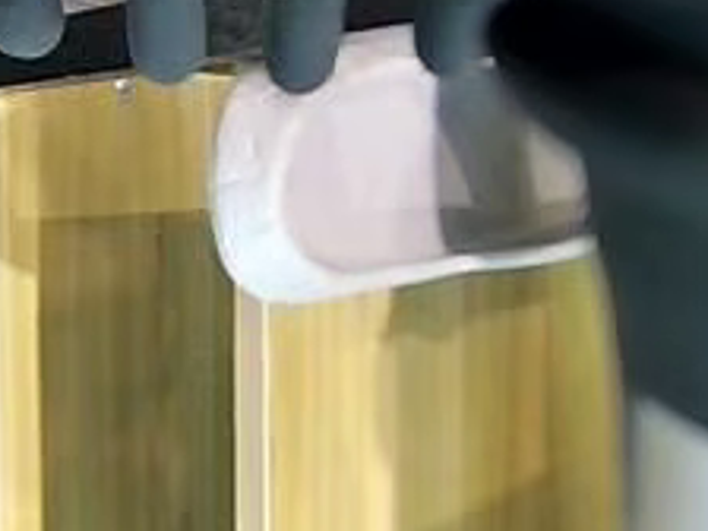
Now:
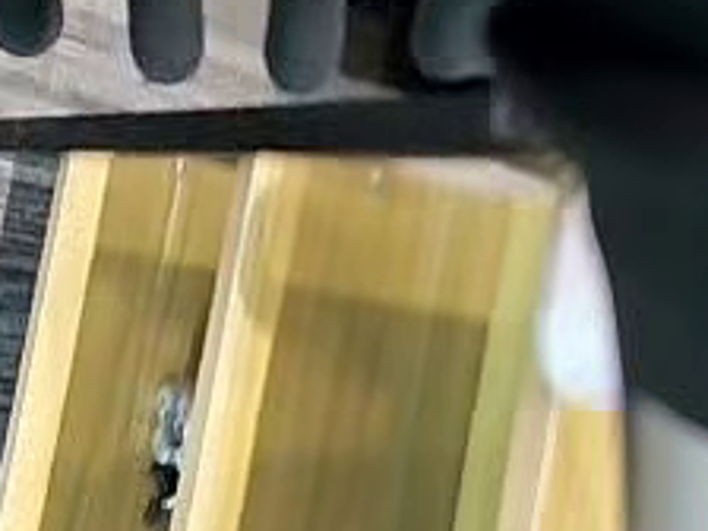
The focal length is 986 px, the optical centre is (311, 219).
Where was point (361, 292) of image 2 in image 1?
[132, 208]
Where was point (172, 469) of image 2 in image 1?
out of view
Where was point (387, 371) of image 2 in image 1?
[179, 282]
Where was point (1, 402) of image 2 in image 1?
out of view
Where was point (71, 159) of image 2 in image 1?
out of view
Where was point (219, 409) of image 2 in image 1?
out of view
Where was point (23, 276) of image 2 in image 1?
out of view
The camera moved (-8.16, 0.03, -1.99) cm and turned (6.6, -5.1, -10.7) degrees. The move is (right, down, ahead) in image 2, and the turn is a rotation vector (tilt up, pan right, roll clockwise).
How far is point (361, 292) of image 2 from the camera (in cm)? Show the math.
Match in image 1: (132, 208)
Lens distortion: small
Corrected for the turn = (132, 208) rotated by (-6.6, 5.1, 10.7) degrees = (215, 296)
Parallax in x = 215 - 361 = -146 px
Pixels from centre = 215 - 311 = -96 px
Depth = (focal length · move right - pixels from centre · move ahead) / parallax = (986 · (-8.16) - (-96) · (-1.99)) / (-146) = (-8045.76 - 191.04) / (-146) = -8236.8 / (-146) = 56.4 cm
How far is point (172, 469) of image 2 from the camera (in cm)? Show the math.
Match in image 1: out of view, so can't triangulate
Estimated depth ≈ 68.0 cm
